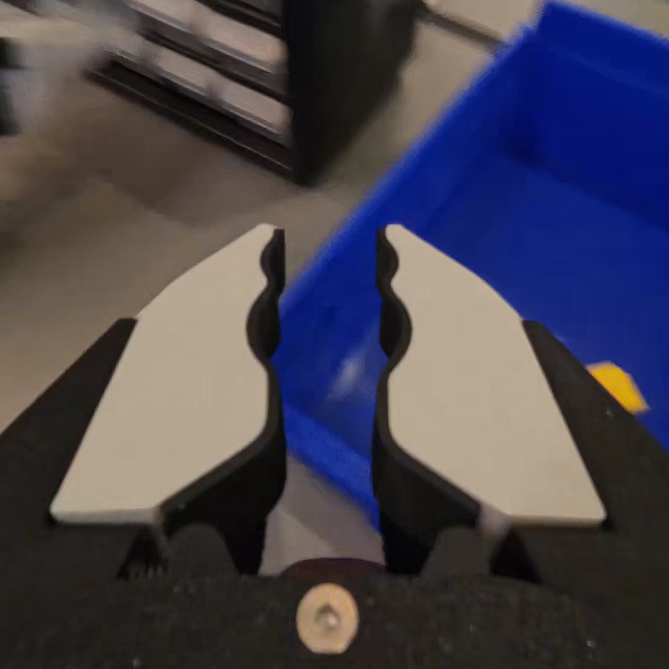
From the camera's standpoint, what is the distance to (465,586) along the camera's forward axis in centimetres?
5.6

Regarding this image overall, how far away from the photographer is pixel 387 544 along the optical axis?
0.238 metres

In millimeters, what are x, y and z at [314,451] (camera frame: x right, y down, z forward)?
(-8, 47, 220)

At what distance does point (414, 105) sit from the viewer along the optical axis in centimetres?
38.2

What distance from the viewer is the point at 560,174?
1.155 ft

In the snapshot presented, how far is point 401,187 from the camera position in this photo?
22.7 cm

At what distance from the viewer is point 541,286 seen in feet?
1.029

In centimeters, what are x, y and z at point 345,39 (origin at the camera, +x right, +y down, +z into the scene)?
(0.7, -16.8, 26.6)

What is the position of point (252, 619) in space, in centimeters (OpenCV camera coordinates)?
(-0.8, 2.7, 5.3)

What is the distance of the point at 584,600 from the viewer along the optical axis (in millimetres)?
58

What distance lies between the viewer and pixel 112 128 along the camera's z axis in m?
0.365

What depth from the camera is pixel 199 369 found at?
3.30 inches
